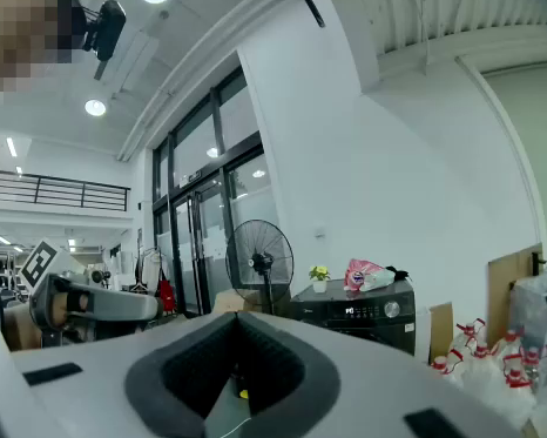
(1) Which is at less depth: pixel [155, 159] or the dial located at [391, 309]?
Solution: dial located at [391, 309]
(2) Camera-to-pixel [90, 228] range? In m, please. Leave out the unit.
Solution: 3.11
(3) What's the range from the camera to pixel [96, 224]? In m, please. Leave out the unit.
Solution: 3.11
